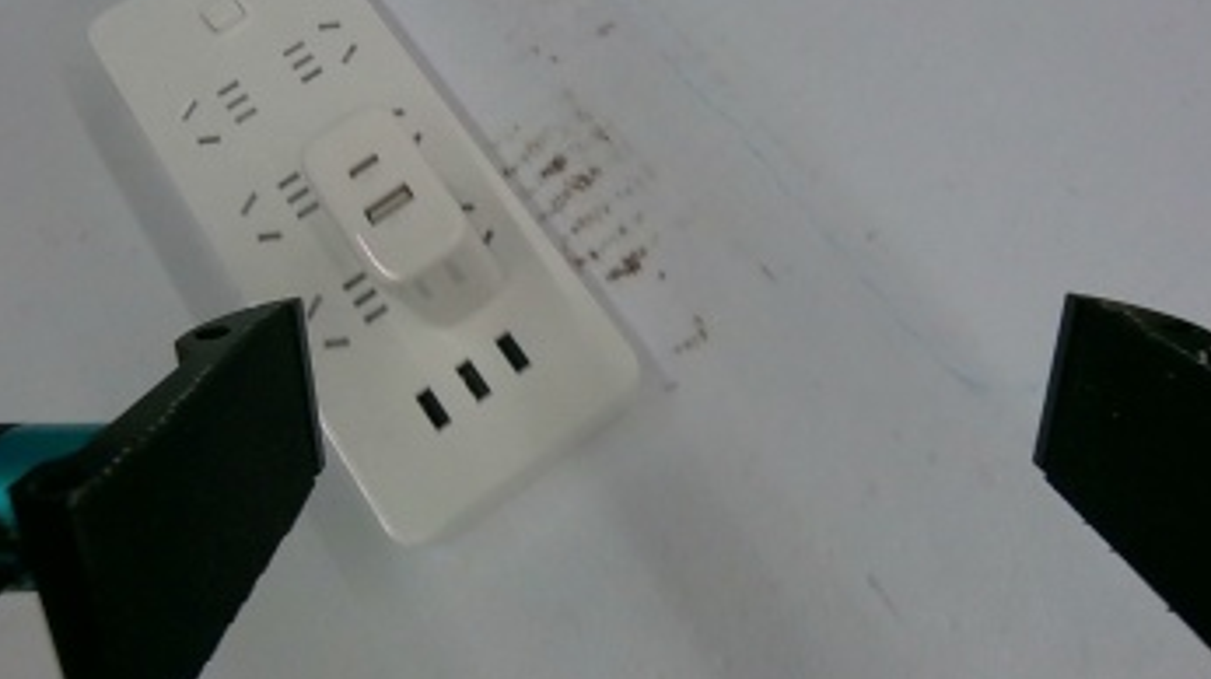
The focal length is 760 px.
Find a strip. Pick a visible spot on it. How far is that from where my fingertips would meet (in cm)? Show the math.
Where the fingertips would meet: at (654, 323), depth ≈ 11.2 cm
Strip: at (274, 71), depth ≈ 25.5 cm
Forward = object depth - fingertip depth = 25.5 - 11.2 = 14.3 cm
Right of the fingertips ≈ -11.6 cm
Down from the fingertips ≈ -7.6 cm
Total distance = √(forward² + right² + down²) = √(14.3² + (-11.6)² + (-7.6)²) = 19.9 cm
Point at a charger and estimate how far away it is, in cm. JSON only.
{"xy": [393, 218], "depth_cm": 23.2}
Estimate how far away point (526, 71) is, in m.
0.286
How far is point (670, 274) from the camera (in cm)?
26.0
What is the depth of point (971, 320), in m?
0.253
